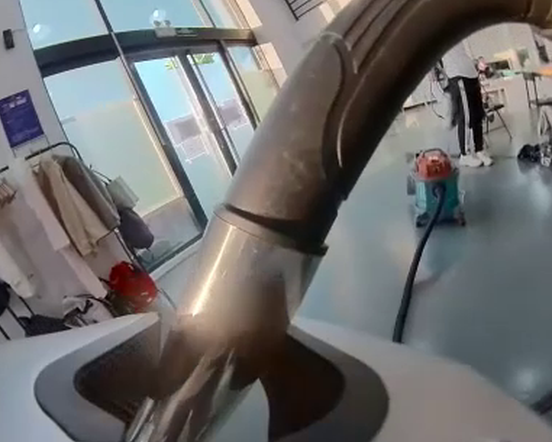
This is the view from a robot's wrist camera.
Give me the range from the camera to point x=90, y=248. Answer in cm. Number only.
99.1
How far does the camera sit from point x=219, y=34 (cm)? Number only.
263.0
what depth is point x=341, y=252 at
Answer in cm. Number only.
159.2
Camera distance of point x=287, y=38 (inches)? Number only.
139.2
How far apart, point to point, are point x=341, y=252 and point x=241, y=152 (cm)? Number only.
205.9
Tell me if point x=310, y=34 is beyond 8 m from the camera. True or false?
False.
